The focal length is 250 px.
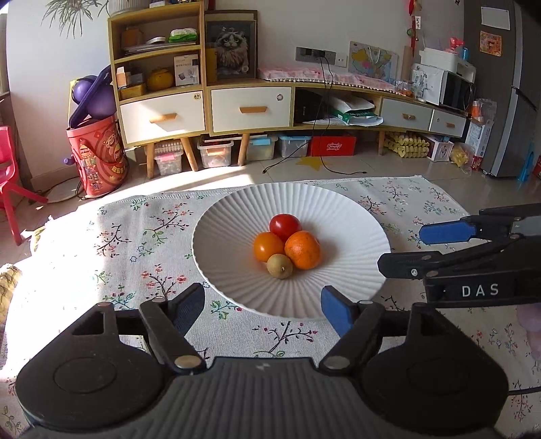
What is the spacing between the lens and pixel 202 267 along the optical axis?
0.217m

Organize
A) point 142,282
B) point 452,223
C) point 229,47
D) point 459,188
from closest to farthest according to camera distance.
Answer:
1. point 452,223
2. point 142,282
3. point 229,47
4. point 459,188

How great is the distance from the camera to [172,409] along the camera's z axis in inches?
1.63

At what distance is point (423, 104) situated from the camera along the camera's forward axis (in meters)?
1.160

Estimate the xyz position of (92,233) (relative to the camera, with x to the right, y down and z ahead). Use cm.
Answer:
(-23.5, 0.3, 29.0)

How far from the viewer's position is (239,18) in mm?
893

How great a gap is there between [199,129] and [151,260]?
87.5 centimetres

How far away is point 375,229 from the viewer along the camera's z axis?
0.873ft

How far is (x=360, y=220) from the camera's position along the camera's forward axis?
28.6 cm

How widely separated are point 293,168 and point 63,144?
128.4cm

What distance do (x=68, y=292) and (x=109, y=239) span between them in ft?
0.308

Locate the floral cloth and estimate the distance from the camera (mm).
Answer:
(135, 236), 299 mm

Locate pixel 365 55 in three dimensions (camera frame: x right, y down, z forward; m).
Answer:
(0.621, -1.071, 1.168)

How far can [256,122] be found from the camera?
1.042 metres

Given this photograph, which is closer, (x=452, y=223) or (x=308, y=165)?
(x=452, y=223)

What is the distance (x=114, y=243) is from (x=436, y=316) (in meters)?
0.334

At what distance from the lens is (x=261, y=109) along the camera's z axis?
100.2cm

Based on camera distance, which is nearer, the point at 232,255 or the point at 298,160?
the point at 232,255
